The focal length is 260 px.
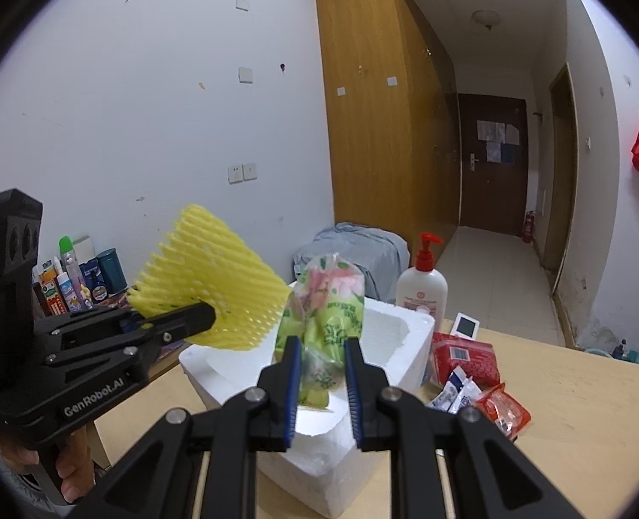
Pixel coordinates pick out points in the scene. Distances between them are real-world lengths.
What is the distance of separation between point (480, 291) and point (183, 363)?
2248 millimetres

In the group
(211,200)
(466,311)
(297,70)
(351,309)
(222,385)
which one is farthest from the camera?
(466,311)

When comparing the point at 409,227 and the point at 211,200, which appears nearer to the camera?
the point at 211,200

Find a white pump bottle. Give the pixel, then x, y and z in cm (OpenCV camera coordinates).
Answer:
[422,285], at (14.8, 3.5, 35.8)

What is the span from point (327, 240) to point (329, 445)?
61.49 inches

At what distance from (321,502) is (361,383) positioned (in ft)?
0.508

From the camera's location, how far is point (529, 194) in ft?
9.045

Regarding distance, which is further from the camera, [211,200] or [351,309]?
[211,200]

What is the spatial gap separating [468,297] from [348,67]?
1.910m

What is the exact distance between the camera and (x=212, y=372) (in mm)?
188

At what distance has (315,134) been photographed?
1573 mm

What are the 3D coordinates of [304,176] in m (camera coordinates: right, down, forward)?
(-0.091, -0.512, 1.565)

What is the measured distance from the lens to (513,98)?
238.9 cm

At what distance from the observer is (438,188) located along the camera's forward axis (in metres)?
2.081

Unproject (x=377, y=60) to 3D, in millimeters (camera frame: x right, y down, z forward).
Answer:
(354, -1250, 1266)

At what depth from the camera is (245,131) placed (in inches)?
45.65

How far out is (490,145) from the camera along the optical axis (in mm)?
2902

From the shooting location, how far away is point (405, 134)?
1381mm
